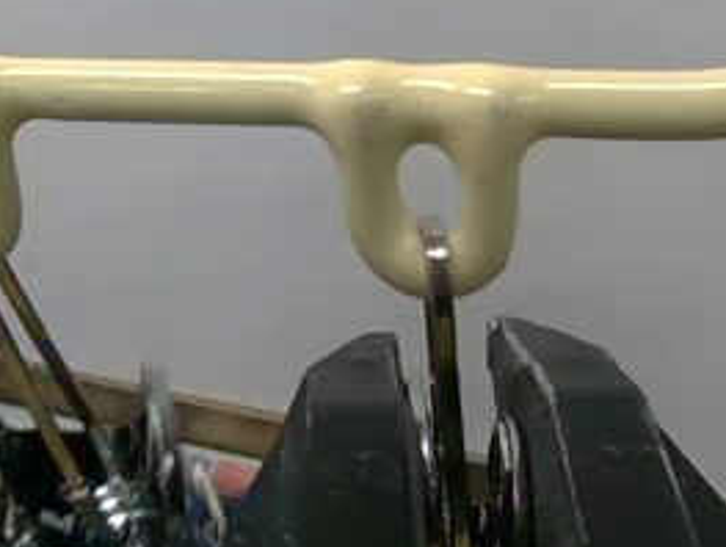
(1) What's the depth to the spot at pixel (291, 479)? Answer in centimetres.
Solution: 7.4 cm from the camera.
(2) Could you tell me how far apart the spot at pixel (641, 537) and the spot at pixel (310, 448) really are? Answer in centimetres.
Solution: Around 2.3 cm.
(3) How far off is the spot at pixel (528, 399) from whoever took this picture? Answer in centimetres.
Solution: 8.6 cm, roughly.
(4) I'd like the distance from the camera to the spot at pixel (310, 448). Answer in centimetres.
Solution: The spot at pixel (310, 448) sits about 7.6 cm away.
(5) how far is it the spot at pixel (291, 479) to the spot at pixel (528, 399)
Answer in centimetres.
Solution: approx 2.2 cm
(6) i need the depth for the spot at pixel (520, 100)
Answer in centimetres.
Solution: It's about 10.1 cm away.
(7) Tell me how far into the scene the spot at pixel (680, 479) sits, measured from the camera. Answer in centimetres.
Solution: 7.4 cm or so.
